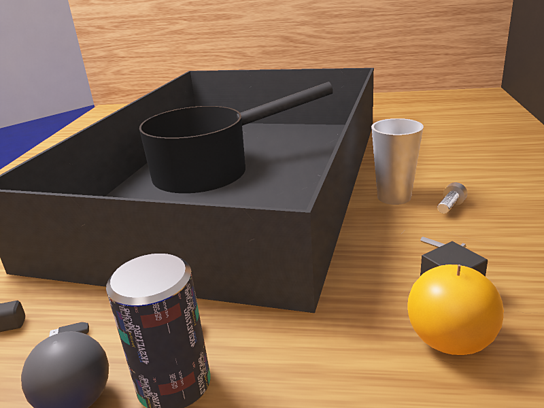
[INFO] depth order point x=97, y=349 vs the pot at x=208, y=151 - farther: The pot at x=208, y=151.
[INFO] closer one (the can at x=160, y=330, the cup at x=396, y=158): The can.
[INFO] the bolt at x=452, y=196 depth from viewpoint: 66.7 cm.
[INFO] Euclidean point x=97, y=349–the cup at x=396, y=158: 44.6 cm.
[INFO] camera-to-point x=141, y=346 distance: 37.4 cm.
